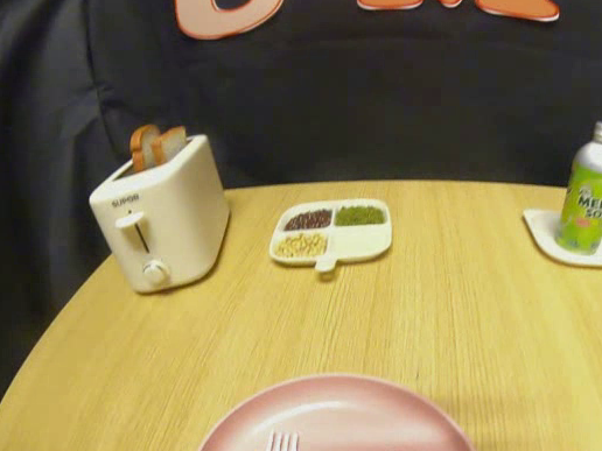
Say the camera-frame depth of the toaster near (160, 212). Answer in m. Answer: 0.43m
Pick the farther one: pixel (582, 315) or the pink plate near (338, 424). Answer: pixel (582, 315)
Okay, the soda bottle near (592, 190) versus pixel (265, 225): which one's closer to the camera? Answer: the soda bottle near (592, 190)
